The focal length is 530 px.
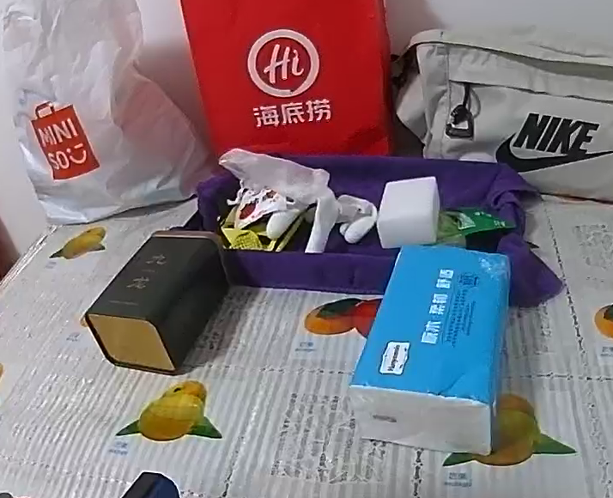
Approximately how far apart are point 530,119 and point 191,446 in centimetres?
47.0

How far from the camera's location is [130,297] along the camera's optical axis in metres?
0.420

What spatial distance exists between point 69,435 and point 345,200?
35.7 cm

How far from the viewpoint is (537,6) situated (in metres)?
0.620

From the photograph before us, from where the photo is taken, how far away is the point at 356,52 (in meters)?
0.590

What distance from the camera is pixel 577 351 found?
36.9cm

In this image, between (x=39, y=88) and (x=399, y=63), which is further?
(x=399, y=63)

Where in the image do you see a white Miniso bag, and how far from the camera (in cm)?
[80, 115], 58.0 cm

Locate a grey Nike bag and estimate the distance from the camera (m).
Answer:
[552,124], 0.529 m

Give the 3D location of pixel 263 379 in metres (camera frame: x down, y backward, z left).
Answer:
(0.101, -0.406, 0.035)

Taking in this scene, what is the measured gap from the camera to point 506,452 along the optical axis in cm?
30.9

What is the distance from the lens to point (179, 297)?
1.399 ft

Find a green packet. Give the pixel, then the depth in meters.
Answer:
[475, 222], 0.467 meters

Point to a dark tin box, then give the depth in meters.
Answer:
(157, 304), 0.409 meters

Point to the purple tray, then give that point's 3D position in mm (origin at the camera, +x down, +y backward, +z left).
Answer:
[303, 265], at (15, -478, 3)

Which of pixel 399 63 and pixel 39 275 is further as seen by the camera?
pixel 399 63

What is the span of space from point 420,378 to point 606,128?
398 millimetres

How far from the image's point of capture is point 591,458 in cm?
28.7

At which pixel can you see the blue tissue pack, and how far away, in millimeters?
(436, 338), 327 millimeters

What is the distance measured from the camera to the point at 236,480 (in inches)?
12.88

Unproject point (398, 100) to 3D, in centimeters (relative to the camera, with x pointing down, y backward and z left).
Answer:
(-18.9, -64.1, -11.0)

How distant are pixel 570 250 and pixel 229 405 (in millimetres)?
354

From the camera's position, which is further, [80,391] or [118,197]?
[118,197]
